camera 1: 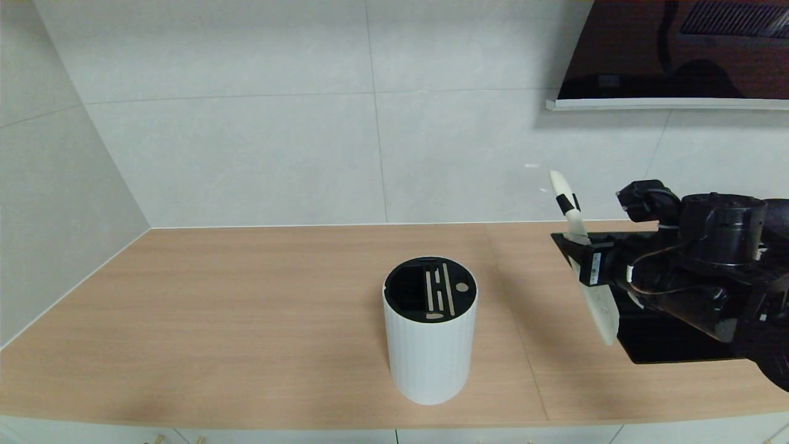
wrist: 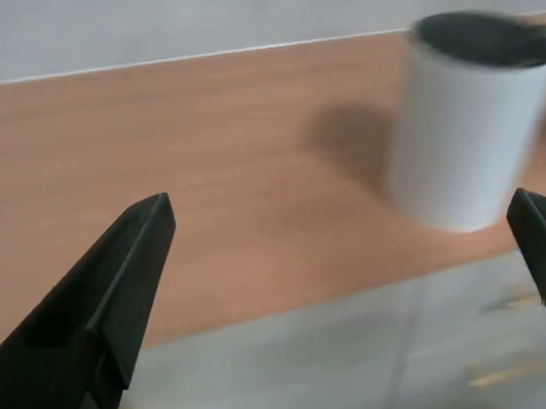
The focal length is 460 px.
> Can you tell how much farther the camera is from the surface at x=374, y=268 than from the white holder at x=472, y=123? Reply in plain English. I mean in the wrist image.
By about 6.9 cm.
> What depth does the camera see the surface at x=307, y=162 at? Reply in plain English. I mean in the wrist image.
Maybe 61.2 cm.
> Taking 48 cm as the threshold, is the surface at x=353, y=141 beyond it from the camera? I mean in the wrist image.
Yes.
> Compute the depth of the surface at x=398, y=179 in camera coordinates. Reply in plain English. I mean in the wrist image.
I'd say 50.4 cm.
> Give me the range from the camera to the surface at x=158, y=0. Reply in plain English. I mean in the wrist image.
80.9 cm.
